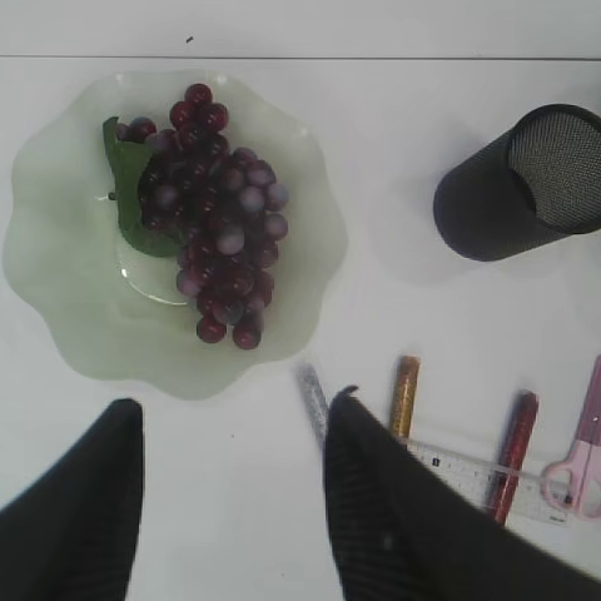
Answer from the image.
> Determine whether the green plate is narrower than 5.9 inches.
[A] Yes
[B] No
[B]
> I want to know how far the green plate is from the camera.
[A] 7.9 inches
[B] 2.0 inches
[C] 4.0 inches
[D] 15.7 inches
[D]
